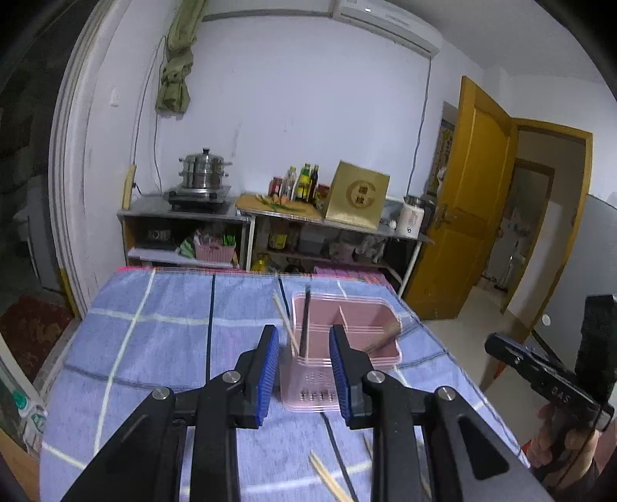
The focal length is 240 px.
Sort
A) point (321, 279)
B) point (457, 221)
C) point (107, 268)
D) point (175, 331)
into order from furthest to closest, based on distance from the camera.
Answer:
point (457, 221)
point (107, 268)
point (321, 279)
point (175, 331)

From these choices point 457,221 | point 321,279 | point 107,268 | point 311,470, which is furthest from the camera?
point 457,221

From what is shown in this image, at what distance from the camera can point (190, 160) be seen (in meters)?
1.046

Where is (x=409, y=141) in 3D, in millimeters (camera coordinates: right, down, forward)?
(776, -962, 1462)

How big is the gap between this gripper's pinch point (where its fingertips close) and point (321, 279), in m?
0.506

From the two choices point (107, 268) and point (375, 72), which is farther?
point (375, 72)

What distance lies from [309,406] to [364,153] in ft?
5.263

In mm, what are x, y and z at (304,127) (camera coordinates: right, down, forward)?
(-10, -931, 1347)

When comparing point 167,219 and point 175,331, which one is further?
point 167,219

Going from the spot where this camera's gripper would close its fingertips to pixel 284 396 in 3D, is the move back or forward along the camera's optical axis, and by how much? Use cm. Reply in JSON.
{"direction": "forward", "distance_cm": 17.2}

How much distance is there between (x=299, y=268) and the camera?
1690 millimetres

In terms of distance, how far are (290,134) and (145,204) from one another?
3.234ft

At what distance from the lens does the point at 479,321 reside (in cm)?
197.3

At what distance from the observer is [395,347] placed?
0.987 ft

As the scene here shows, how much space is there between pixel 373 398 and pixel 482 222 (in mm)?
2010

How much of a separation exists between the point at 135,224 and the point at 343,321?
131.6 cm

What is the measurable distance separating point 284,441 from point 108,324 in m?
0.377

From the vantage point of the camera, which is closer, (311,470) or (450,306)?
(311,470)

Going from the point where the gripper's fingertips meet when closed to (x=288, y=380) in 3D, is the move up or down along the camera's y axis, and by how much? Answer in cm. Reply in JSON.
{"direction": "down", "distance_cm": 10.8}

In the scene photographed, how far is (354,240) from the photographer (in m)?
1.657

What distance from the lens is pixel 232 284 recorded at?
535 mm

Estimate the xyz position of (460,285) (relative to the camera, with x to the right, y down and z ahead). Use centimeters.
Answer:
(133.3, 13.2, 172.5)

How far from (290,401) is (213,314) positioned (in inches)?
9.21

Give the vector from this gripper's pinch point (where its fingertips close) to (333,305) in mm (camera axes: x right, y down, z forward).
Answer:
(40, 15, 204)

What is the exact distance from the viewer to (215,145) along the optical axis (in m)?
1.303

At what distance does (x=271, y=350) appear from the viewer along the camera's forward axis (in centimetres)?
10.0

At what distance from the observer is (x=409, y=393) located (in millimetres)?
72
